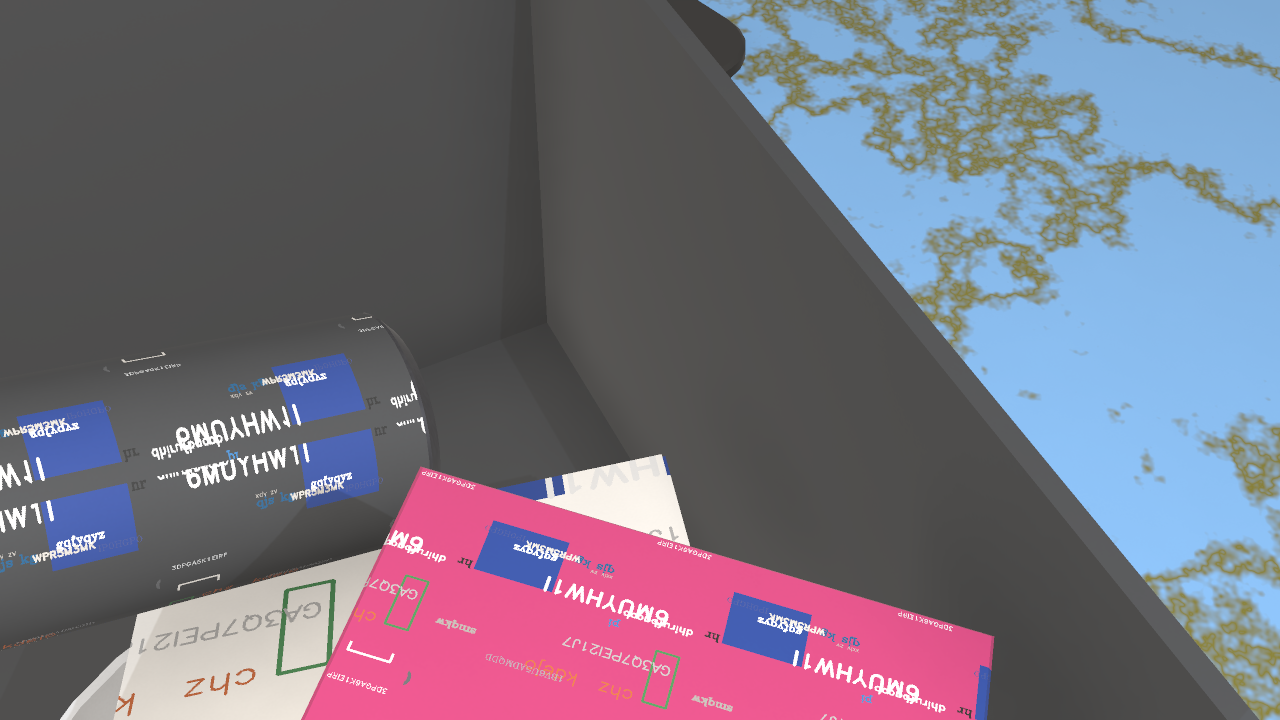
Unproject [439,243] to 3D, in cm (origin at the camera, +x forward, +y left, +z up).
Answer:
(54.9, 7.4, 4.3)

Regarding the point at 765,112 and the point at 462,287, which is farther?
the point at 765,112

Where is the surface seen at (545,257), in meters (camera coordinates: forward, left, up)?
(0.580, 0.037, 0.040)

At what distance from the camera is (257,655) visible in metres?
0.395

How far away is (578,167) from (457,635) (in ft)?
0.781

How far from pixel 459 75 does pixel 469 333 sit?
0.130 m

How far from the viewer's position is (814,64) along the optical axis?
2.373 feet

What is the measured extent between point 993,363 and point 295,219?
284 millimetres

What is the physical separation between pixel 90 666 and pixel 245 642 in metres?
0.141

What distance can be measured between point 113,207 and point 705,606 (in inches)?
10.19

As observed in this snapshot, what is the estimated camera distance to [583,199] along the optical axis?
1.671ft

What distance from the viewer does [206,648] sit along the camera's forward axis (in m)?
0.401

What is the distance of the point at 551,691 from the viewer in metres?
0.292

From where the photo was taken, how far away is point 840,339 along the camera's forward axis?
0.361m

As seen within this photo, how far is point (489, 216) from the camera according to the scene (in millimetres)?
551

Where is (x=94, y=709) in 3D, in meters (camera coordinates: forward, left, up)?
(0.426, 0.157, -0.100)

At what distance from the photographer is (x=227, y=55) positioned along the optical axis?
44.8 cm

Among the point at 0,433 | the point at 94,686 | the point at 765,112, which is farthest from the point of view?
the point at 765,112

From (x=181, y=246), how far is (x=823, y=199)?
0.241m

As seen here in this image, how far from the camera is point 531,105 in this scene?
1.708ft

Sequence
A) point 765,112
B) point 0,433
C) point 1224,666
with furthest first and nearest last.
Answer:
point 765,112, point 1224,666, point 0,433

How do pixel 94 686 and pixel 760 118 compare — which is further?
pixel 94 686
